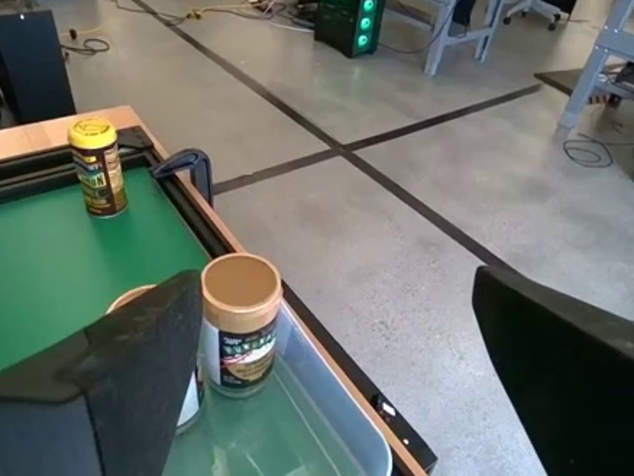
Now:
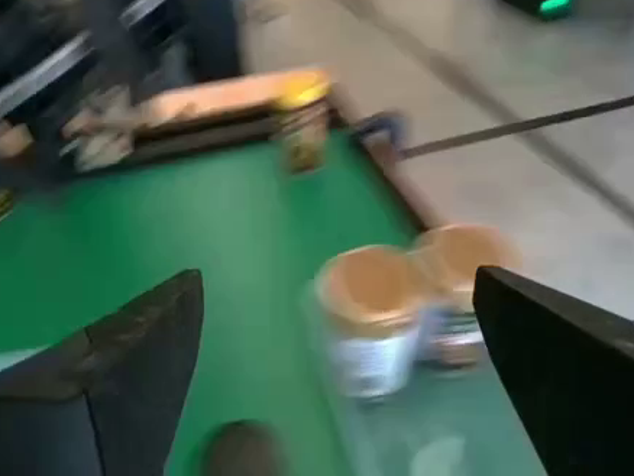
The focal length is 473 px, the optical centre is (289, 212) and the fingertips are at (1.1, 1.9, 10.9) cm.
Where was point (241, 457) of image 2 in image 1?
out of view
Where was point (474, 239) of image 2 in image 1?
[248, 264]
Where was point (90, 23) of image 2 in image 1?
out of view
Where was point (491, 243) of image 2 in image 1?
[270, 266]
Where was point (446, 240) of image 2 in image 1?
[208, 271]
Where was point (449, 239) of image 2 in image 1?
[211, 270]
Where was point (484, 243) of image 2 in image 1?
[261, 267]
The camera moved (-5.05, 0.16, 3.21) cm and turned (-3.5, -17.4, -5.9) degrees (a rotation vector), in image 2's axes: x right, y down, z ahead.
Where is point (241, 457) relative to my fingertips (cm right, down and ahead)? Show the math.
In image 1: out of view, so can't triangulate
Depth by eye ≈ 23.5 cm
Right of the camera = (x - centre x) * depth / focal length = (241 - 289) * 23.5 / 473 = -2.4 cm
Down from the camera = (y - centre y) * depth / focal length = (457 - 212) * 23.5 / 473 = 12.2 cm
Offset = (right, down, depth) - fingertips = (-2.4, 12.2, 23.5) - (1.1, 1.9, 10.9) = (-3.5, 10.3, 12.6) cm
Is that point where the fingertips would close? no
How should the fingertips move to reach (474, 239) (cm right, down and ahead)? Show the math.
In image 1: (248, 264)
Lens distortion: small
Without the rotation = (248, 264) rotated by (3.5, 17.4, 5.9) degrees = (389, 238)
Disparity in x = 389 - 474 = -85 px
Pixels from centre = 389 - 289 = 100 px
Depth = (focal length * move right - pixels from centre * move ahead) / disparity = (473 * (-5.05) - 100 * 3.21) / (-85) = (-2388.65 - 321) / (-85) = -2709.65 / (-85) = 31.9 cm
Right of the camera = (x - centre x) * depth / focal length = (474 - 289) * 31.9 / 473 = 12.5 cm
Down from the camera = (y - centre y) * depth / focal length = (239 - 212) * 31.9 / 473 = 1.8 cm
Offset = (right, down, depth) - fingertips = (12.5, 1.8, 31.9) - (1.1, 1.9, 10.9) = (11.4, -0.1, 21.0) cm
Is that point where the fingertips would close? no
